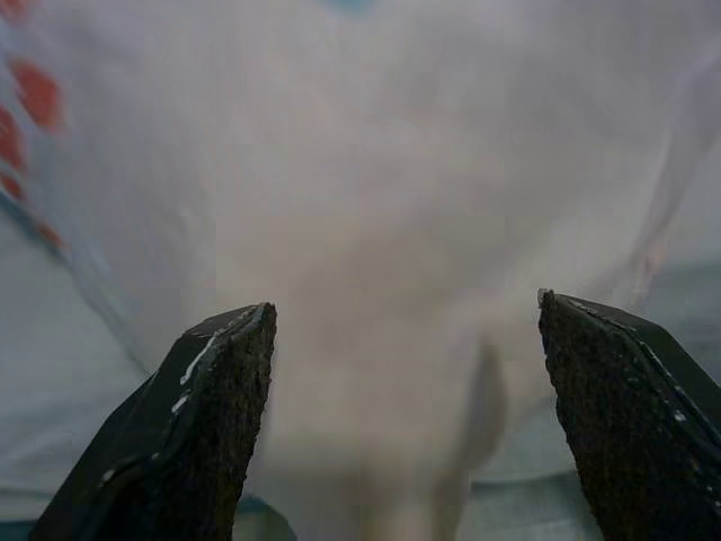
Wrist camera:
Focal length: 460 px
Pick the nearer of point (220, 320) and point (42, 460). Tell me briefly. Point (220, 320) is in front.
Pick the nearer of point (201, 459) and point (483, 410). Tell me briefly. Point (201, 459) is in front.
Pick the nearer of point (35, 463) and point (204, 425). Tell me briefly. Point (204, 425) is in front.
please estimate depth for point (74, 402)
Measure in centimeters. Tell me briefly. 23.9 centimeters from the camera.
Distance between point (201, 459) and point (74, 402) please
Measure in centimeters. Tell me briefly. Just about 21.7 centimeters.
